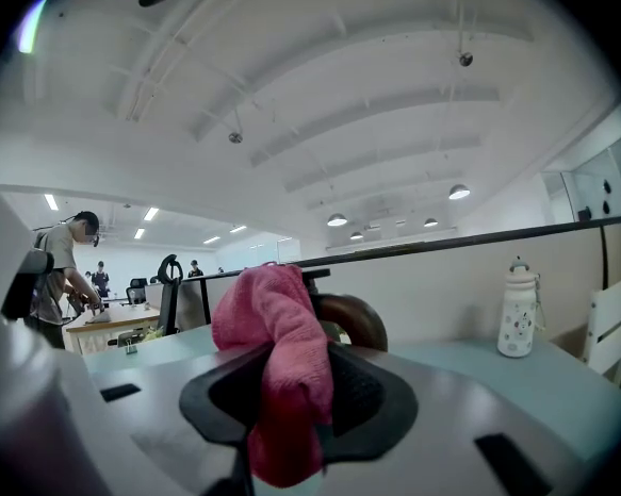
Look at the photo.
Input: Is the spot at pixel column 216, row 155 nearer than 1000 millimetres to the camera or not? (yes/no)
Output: No
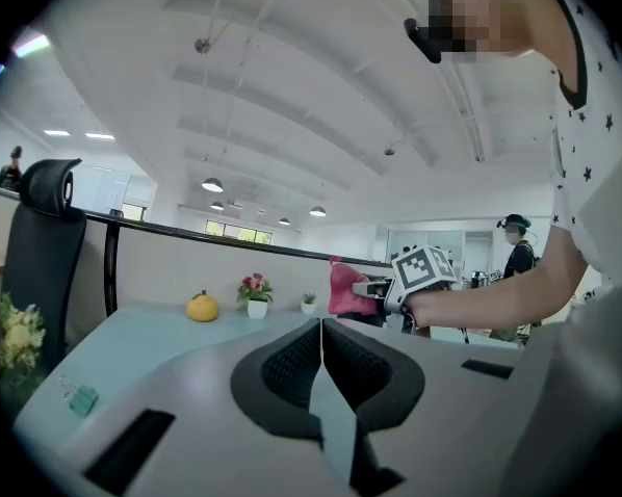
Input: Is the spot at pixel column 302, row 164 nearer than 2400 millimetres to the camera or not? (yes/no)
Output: No
